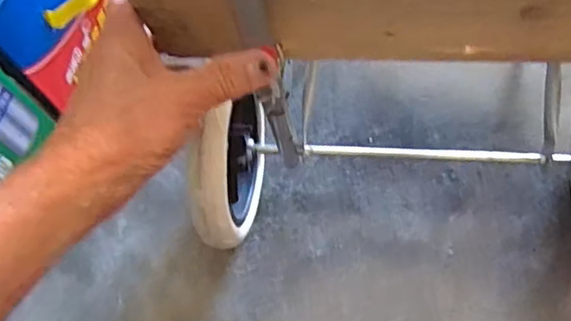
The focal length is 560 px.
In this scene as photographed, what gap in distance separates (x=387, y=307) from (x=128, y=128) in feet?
0.92

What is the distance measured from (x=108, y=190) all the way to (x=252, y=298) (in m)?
0.24

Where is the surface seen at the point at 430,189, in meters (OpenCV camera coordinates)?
(0.133, 0.026, 0.495)

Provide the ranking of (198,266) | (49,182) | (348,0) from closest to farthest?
(49,182) < (348,0) < (198,266)

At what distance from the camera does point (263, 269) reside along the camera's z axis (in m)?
0.49

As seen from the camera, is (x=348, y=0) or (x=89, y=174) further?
(x=348, y=0)

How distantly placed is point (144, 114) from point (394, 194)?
0.931 ft

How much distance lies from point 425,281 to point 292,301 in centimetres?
11.1

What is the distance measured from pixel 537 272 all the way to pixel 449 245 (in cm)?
7.8

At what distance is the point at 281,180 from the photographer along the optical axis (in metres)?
0.52

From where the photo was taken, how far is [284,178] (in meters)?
0.52

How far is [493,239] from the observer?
47.0cm

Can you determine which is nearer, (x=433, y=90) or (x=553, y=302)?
(x=553, y=302)

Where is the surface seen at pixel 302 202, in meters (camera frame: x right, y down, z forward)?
(0.019, 0.037, 0.506)

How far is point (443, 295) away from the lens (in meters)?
0.45

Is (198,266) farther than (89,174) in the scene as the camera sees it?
Yes

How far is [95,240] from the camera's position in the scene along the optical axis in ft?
1.68

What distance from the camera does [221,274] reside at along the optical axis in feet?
1.61

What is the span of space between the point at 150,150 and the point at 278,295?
0.24 metres

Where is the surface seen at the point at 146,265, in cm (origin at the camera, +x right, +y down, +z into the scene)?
(-11.0, 8.6, 50.1)

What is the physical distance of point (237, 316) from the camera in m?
0.47

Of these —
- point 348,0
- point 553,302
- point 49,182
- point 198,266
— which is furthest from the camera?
point 198,266

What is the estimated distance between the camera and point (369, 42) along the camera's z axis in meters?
0.31
